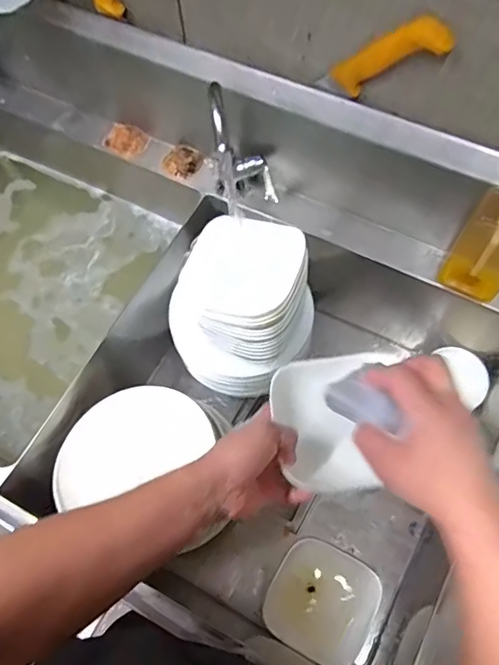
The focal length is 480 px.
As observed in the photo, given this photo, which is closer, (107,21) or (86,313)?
(107,21)

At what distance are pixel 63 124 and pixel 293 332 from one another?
0.56 metres

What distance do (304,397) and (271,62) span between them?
17.80 inches

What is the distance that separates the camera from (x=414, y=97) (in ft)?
2.00

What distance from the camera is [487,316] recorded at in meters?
0.73

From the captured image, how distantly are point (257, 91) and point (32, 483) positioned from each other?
24.48 inches

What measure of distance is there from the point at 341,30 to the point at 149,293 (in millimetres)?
421

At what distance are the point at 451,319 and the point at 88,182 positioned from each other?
0.76 m

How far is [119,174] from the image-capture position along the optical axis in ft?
3.34

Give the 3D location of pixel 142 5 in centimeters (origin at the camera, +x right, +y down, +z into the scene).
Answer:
(-14.5, -44.0, 70.7)

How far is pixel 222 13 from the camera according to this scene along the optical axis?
2.171 feet

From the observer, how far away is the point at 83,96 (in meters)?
0.89

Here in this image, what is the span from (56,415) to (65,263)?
361 mm

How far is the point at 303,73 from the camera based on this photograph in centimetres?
66.5

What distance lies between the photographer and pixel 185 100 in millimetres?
803

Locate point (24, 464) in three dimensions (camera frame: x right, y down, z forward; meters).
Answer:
(-0.300, 0.178, 0.625)

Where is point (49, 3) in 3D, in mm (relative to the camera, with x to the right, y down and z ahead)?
(-302, -491, 787)

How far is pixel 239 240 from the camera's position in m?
0.70

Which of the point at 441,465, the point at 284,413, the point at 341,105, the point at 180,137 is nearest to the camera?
the point at 441,465

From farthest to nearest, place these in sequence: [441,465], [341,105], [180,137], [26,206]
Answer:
[26,206], [180,137], [341,105], [441,465]

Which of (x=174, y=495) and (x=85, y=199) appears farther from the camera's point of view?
(x=85, y=199)

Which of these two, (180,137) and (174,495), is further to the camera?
(180,137)

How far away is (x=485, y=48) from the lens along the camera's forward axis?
1.746ft
